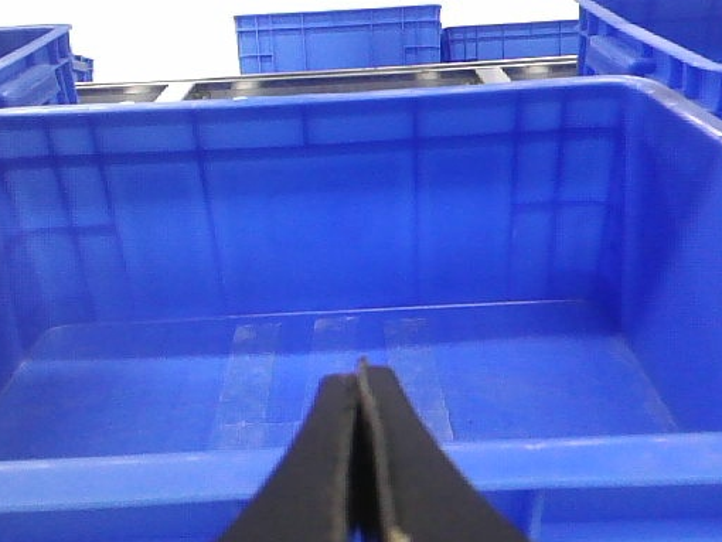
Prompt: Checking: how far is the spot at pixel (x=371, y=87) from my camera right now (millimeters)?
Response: 1113mm.

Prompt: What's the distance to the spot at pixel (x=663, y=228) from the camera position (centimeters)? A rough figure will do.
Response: Close to 40cm.

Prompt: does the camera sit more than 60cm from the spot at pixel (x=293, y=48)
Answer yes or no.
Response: Yes.

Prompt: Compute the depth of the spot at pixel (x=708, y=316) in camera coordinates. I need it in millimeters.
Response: About 358mm from the camera.

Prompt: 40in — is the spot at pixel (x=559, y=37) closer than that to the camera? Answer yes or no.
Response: No.

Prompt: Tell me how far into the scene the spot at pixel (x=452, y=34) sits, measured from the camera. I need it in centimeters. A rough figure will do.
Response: Estimated at 182cm.

